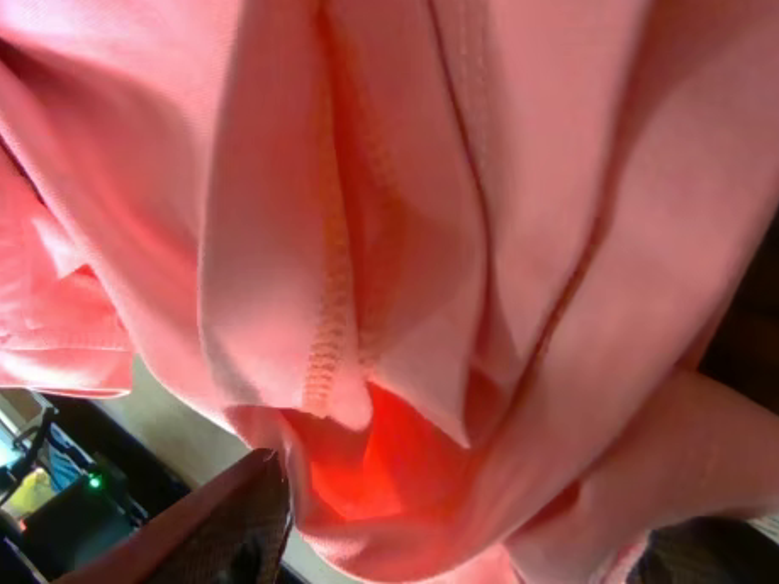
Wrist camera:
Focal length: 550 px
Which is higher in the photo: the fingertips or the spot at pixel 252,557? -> The fingertips.
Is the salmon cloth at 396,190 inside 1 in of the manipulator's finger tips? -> No.
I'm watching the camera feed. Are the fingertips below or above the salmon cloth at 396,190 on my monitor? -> Below.
